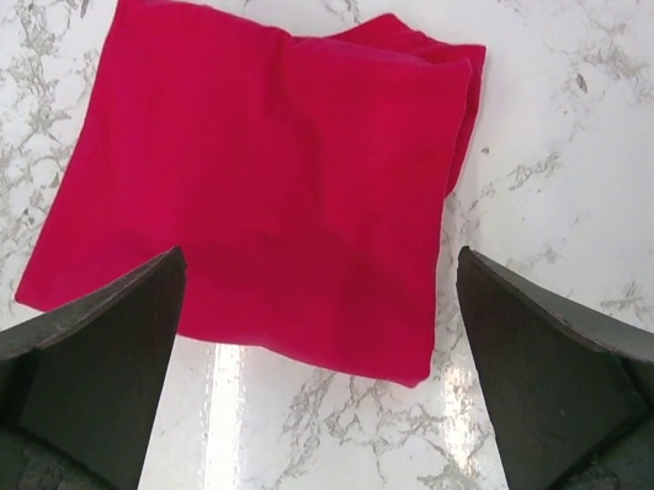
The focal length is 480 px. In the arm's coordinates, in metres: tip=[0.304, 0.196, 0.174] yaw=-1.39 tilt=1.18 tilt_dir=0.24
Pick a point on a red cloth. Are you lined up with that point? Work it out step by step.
Red cloth: at (258, 148)
Where the gripper would land, going straight down: (351, 299)
Offset right in the image ≈ -0.057 m
Offset up in the image ≈ 0.095 m
Image right, in the arm's axes = (cos(yaw), sin(yaw)) = (cos(-1.39), sin(-1.39)) = (0.180, -0.984)
Image up, in the arm's axes = (-sin(yaw), cos(yaw)) = (0.984, 0.180)
Move = offset right * image right + offset up * image up = -0.057 * (0.180, -0.984) + 0.095 * (0.984, 0.180) = (0.083, 0.073) m
Goal = tip + move = (0.304, 0.196) + (0.083, 0.073) = (0.387, 0.269) m
Length of the move = sqrt(0.083^2 + 0.073^2) = 0.111 m
Lined up (within 0.02 m)? 0.111 >= 0.02, so no
